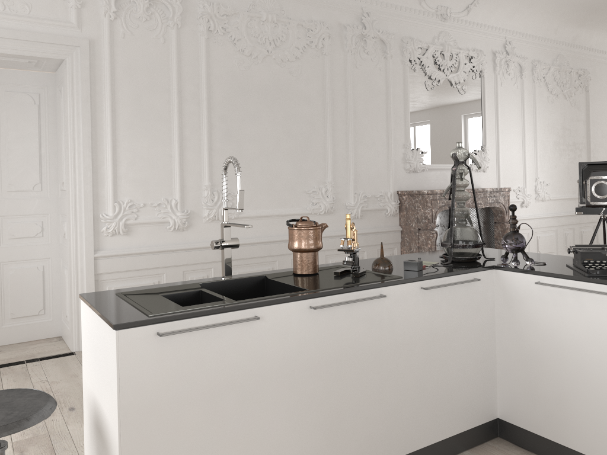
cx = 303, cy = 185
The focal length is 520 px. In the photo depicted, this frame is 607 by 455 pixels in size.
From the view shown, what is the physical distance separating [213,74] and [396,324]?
11.2 ft

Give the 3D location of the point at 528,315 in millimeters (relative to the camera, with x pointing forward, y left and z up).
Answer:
(2534, -1088, -628)

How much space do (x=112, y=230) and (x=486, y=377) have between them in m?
3.18

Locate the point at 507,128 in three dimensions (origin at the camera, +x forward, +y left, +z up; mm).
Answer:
(7400, -2875, 810)

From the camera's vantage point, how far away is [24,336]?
182 inches

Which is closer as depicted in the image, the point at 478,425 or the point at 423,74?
the point at 478,425

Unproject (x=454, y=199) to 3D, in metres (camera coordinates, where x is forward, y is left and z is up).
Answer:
(2.82, -0.82, -0.07)

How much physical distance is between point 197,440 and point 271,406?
0.98ft

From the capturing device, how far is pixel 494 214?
6.72m

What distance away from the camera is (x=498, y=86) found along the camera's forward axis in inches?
288

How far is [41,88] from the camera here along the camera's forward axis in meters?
4.74

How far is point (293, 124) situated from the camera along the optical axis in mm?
5497

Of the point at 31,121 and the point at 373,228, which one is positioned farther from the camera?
the point at 373,228

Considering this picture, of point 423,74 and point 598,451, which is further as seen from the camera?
point 423,74

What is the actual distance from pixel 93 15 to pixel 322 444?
389 centimetres

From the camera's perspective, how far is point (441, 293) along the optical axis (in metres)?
2.48

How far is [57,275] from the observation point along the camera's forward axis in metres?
4.78

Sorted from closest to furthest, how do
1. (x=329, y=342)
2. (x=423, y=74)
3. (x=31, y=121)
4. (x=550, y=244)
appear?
(x=329, y=342)
(x=31, y=121)
(x=423, y=74)
(x=550, y=244)

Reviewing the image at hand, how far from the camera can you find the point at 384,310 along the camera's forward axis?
229 cm

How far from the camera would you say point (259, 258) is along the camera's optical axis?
525cm

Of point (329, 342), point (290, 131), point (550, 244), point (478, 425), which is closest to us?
point (329, 342)

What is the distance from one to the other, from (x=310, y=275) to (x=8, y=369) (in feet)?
9.20

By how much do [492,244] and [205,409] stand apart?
5679 millimetres
